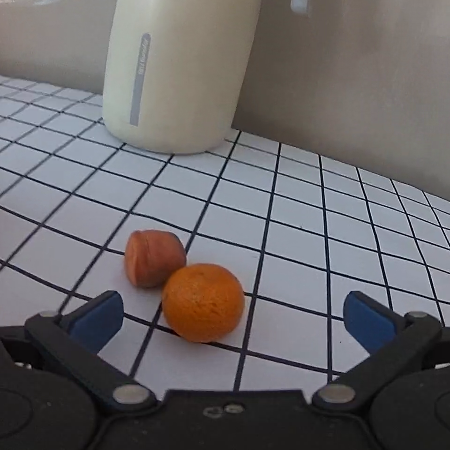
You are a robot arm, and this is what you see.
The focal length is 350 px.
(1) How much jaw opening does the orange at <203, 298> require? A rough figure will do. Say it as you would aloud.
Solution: four centimetres
